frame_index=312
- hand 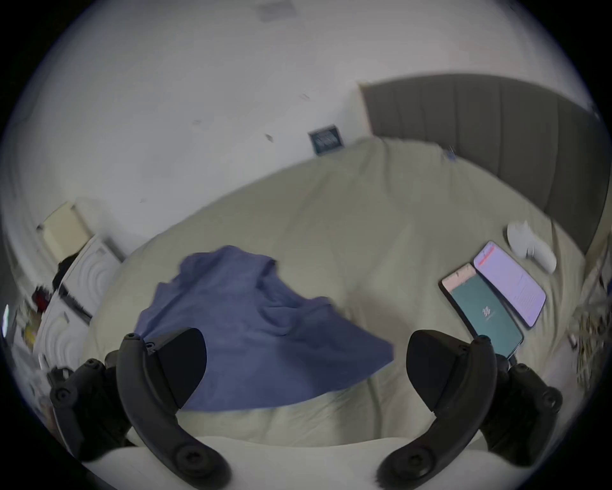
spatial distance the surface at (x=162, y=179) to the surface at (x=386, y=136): 1325 millimeters
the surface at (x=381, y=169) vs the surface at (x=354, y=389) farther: the surface at (x=381, y=169)
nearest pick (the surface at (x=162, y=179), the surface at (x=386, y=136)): the surface at (x=386, y=136)
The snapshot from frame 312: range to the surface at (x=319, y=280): 311 millimeters
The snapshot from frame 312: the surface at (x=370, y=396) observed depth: 159 millimeters
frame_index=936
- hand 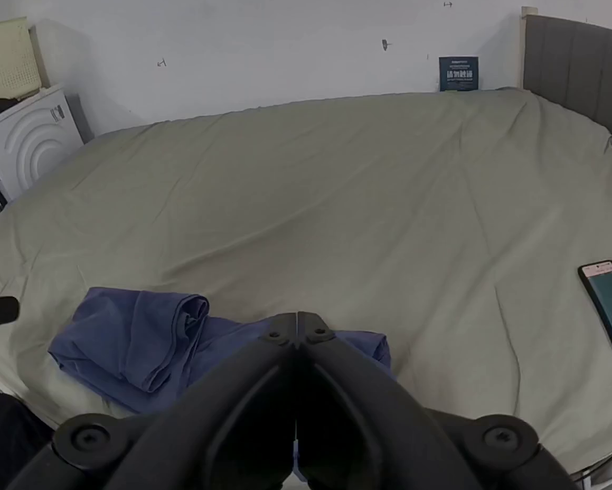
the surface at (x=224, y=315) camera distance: 379 millimeters
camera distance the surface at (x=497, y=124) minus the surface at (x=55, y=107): -388 millimeters
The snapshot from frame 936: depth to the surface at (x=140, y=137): 1030 millimeters
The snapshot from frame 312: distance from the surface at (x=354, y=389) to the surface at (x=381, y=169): 566 millimeters
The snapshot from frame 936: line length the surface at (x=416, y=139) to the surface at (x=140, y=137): 1021 millimeters
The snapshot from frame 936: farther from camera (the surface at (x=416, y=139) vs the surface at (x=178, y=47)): the surface at (x=178, y=47)
